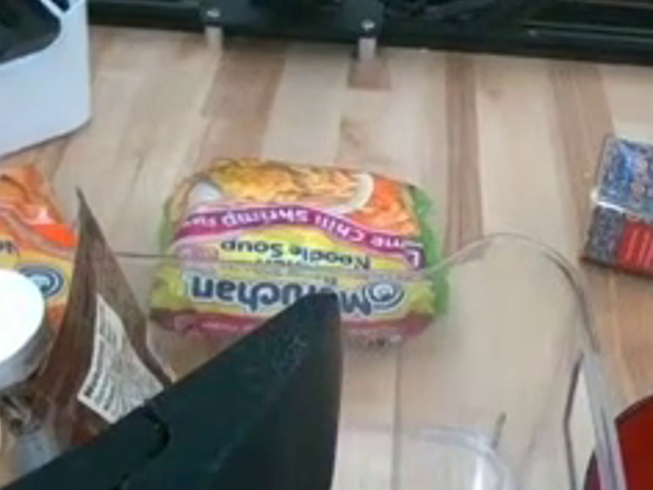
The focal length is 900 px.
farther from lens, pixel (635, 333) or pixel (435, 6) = pixel (435, 6)
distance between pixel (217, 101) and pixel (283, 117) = 46 millimeters
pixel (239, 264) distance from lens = 411 millimeters
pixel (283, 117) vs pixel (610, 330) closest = pixel (610, 330)
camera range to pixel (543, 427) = 398 millimeters
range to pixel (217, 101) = 585 millimeters
